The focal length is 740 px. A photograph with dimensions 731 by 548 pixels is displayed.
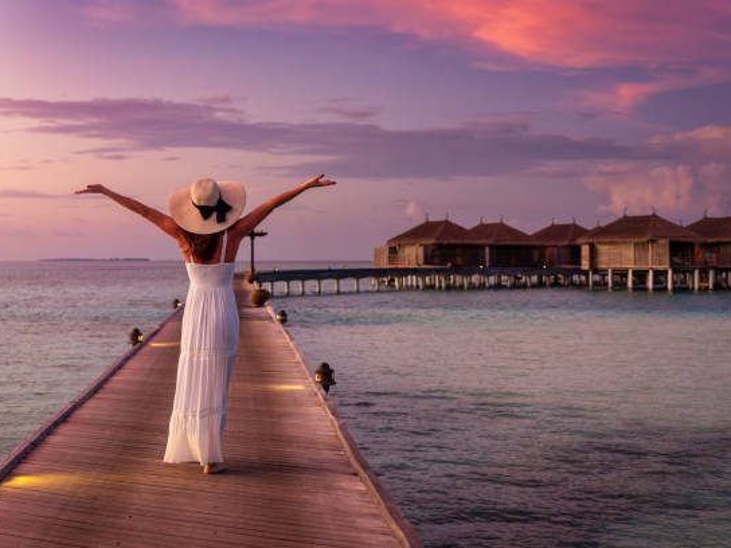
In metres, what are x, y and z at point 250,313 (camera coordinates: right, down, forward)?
(-3.93, 1.36, 25.44)

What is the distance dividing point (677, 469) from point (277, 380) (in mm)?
6017

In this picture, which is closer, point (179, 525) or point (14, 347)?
point (179, 525)

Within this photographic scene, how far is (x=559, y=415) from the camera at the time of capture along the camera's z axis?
46.8 feet

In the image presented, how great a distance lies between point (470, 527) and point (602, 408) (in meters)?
7.52

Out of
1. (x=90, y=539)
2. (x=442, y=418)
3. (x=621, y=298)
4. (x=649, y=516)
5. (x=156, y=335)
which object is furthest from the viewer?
(x=621, y=298)

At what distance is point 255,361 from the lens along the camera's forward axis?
1375cm

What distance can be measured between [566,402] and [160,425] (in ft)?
32.7

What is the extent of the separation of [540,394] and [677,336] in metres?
15.2

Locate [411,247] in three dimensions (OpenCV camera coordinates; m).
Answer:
(4.32, -2.44, 69.03)

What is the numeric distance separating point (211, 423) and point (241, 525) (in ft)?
2.86

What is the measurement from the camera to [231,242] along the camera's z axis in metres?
5.56

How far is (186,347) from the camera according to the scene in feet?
17.7

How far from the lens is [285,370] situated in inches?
502

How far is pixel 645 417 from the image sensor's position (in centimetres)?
1418

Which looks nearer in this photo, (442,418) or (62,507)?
(62,507)

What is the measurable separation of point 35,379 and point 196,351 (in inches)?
647

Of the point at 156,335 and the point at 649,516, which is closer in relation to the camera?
the point at 649,516

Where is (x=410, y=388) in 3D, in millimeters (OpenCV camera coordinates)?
(1055, 2693, 17382)

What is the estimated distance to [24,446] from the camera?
22.2 ft

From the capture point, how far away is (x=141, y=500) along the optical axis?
543 cm

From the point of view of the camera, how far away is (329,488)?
19.1 ft

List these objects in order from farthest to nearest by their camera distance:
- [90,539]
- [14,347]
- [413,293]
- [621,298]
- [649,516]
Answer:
[413,293] → [621,298] → [14,347] → [649,516] → [90,539]
